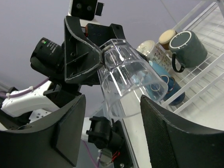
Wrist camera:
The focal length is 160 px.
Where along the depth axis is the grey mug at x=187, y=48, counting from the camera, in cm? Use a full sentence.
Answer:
Looking through the camera, the grey mug at x=187, y=48 is about 44.5cm away.
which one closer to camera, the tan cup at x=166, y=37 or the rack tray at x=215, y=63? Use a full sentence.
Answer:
From the camera's viewpoint, the closer of the tan cup at x=166, y=37 and the rack tray at x=215, y=63 is the rack tray.
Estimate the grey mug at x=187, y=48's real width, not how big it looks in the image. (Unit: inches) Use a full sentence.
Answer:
The span of the grey mug at x=187, y=48 from edge to edge is 3.5in.
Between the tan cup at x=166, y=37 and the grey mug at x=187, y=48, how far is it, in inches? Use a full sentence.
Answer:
The direct distance between the grey mug at x=187, y=48 and the tan cup at x=166, y=37 works out to 4.3in.
